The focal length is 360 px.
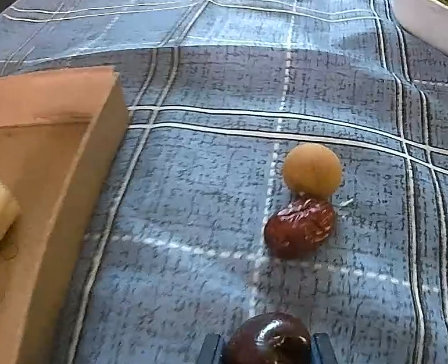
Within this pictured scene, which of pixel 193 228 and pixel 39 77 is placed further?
pixel 39 77

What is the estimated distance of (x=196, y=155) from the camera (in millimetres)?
182

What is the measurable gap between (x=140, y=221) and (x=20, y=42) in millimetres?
260

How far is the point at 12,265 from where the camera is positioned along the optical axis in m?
0.149

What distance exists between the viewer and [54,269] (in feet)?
0.410

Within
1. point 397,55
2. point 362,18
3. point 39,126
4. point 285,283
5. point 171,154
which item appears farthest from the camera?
point 362,18

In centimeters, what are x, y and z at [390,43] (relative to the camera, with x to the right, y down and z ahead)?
(11.8, -10.9, 23.3)

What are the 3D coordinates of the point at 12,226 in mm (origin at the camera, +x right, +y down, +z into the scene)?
(-110, 18, 163)

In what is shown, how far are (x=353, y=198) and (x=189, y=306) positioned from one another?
0.295 feet

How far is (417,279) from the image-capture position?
5.24 inches

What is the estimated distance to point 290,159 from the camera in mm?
156

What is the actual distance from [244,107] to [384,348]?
14.5 cm

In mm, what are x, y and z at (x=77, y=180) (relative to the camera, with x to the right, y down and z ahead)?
(-61, -3, 141)

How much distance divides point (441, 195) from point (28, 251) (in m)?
0.206

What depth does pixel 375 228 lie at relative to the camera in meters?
0.151

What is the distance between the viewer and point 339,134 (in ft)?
0.602

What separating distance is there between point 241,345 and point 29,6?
40.6 centimetres

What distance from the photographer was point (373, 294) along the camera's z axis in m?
0.131

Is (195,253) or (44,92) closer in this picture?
(195,253)

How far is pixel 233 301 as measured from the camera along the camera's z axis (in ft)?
0.443

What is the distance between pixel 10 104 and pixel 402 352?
0.841 ft

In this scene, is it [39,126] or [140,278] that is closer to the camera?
[140,278]

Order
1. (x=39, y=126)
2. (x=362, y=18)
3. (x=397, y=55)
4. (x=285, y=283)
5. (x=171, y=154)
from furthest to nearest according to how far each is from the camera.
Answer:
(x=362, y=18) > (x=397, y=55) > (x=39, y=126) > (x=171, y=154) > (x=285, y=283)
